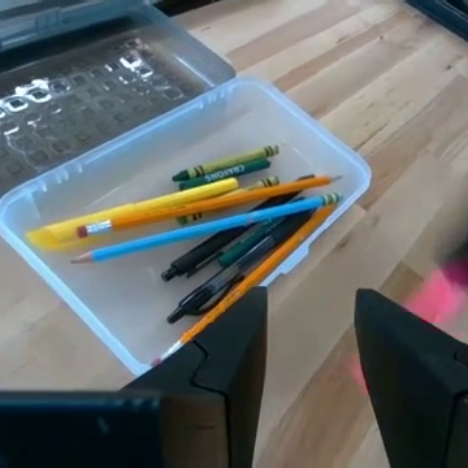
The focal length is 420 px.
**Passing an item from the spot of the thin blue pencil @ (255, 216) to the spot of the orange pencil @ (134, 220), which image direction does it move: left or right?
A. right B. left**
B

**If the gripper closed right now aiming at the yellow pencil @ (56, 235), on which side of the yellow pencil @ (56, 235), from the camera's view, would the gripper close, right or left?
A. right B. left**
A

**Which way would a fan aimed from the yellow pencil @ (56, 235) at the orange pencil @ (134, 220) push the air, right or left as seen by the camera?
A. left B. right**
B

